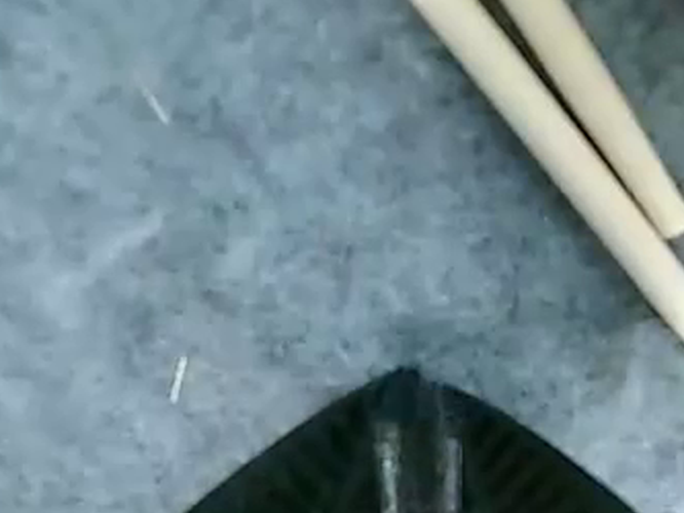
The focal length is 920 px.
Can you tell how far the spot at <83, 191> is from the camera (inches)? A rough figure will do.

About 4 in.

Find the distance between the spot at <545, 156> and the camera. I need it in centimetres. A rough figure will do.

Roughly 10 cm.

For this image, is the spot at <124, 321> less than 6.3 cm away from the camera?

Nope

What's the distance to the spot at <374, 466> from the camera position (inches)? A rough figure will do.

About 4 in from the camera.

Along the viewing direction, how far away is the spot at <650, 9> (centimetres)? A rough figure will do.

Approximately 10 cm.

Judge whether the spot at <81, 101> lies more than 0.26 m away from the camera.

Nope

